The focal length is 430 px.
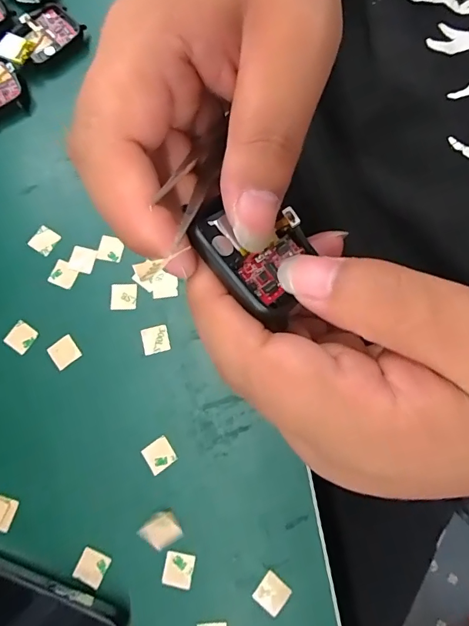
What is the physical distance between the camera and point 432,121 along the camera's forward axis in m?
0.20

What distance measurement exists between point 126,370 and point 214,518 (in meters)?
0.09

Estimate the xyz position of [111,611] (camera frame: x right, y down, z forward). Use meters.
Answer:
(-0.060, 0.144, 0.243)

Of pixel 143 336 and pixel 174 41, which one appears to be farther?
pixel 143 336

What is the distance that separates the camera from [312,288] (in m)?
0.13

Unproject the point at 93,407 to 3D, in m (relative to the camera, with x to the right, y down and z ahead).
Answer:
(-0.080, 0.051, 0.264)

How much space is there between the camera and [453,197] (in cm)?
19.7

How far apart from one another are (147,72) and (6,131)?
0.23 metres

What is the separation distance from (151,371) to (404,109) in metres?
0.20

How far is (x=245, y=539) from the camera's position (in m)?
0.25

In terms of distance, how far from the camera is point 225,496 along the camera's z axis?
25.6cm

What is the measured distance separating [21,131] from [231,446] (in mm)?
246

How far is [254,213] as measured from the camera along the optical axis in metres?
0.13

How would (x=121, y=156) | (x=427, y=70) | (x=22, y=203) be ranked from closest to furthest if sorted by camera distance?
(x=121, y=156) < (x=427, y=70) < (x=22, y=203)

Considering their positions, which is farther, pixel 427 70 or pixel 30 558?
pixel 30 558

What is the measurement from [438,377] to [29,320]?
0.765ft

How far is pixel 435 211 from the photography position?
204mm

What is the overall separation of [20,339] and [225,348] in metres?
0.19

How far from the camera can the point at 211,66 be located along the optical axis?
12.3 centimetres

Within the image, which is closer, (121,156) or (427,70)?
(121,156)

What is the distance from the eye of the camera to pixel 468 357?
11.7 cm

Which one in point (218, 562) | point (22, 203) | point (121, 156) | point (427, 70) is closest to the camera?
point (121, 156)

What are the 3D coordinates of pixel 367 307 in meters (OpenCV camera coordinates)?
(0.038, -0.002, 0.122)
